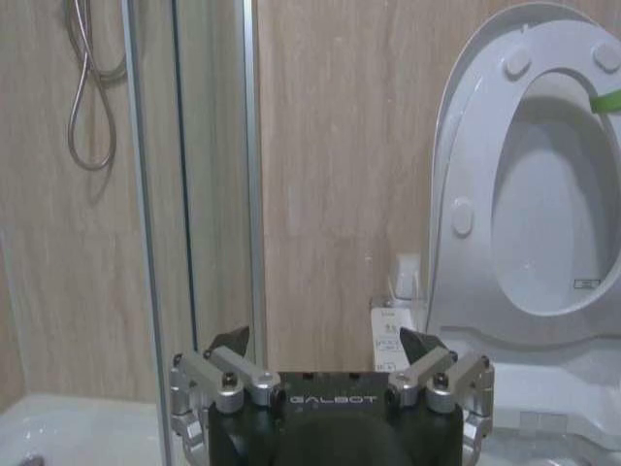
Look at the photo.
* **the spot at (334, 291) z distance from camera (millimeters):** 969
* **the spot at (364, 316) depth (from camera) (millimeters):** 965
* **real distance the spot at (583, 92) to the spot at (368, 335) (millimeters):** 674
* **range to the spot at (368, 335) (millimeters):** 977
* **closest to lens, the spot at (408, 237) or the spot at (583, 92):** spot at (583, 92)
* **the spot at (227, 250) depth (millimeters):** 866
